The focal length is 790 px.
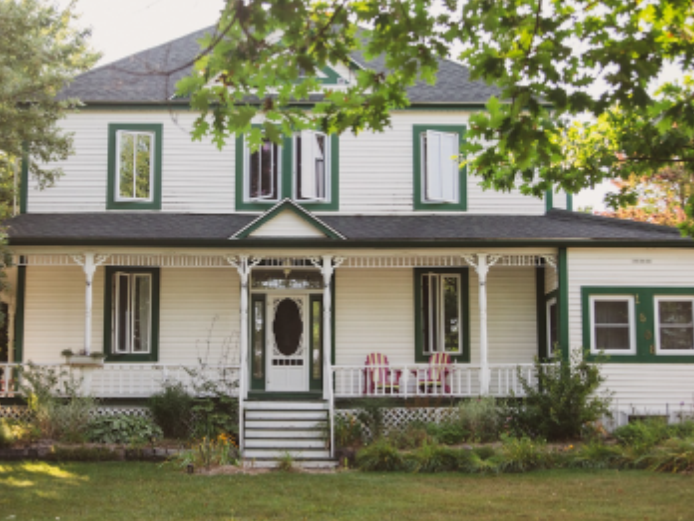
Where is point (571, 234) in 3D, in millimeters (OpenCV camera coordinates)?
(4654, -529, 16783)

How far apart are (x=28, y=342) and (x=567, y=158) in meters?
12.2

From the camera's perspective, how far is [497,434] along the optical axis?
48.3 ft

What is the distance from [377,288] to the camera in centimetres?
1771

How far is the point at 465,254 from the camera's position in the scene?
16.5 m

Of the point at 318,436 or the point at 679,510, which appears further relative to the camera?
the point at 318,436

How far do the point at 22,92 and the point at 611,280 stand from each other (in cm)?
1284

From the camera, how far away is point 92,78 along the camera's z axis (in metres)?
18.8

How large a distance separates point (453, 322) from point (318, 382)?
335 cm

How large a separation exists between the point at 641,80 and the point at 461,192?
1319 centimetres

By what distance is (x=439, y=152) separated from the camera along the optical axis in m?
18.4

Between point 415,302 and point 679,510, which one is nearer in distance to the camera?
point 679,510

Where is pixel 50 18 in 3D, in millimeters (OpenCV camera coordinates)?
(-6912, -5628, 18085)

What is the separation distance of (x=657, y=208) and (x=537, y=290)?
15.7 meters

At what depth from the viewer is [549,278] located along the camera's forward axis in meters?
17.7

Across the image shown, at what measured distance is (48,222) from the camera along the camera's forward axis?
16882mm

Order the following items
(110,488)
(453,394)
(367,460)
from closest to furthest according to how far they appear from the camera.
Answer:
(110,488)
(367,460)
(453,394)

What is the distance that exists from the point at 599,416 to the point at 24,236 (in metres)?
11.8

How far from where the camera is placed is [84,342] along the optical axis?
52.0 ft

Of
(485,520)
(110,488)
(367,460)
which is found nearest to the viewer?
(485,520)

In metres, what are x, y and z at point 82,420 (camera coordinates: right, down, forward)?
(-4.95, 2.99, 14.31)

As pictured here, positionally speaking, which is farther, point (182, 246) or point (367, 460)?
point (182, 246)

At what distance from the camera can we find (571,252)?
16673mm
